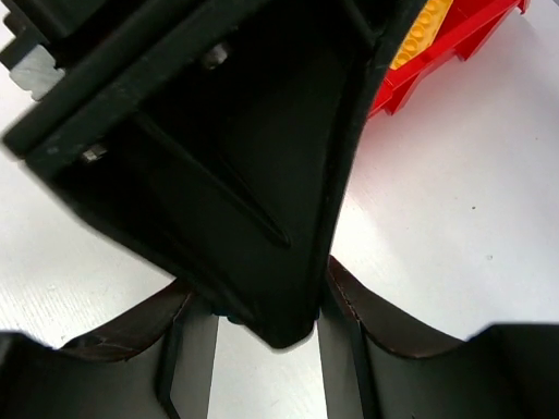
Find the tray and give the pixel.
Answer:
(466, 7)

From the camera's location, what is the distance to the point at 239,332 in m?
0.320

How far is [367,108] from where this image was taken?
0.272ft

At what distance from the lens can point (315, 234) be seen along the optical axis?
0.104 metres

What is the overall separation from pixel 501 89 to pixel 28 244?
41.8 centimetres

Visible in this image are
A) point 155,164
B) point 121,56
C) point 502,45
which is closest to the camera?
point 121,56

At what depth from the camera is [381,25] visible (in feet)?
0.249

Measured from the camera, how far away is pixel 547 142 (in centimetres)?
37.1

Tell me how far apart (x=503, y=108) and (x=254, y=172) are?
35.6 cm

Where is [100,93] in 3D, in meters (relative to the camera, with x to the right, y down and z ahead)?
(-0.030, -0.019, 0.070)

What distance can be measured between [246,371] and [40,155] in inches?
10.70

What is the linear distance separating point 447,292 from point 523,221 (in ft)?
0.293

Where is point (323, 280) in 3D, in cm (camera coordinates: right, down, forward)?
(1.2, 1.9, 11.6)

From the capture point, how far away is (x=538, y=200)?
35.7 centimetres

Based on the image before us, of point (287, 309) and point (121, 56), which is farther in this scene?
point (287, 309)

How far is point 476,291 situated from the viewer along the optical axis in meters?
0.337

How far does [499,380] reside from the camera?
0.033m

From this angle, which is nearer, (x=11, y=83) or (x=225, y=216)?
(x=225, y=216)

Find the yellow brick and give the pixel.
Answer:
(423, 24)
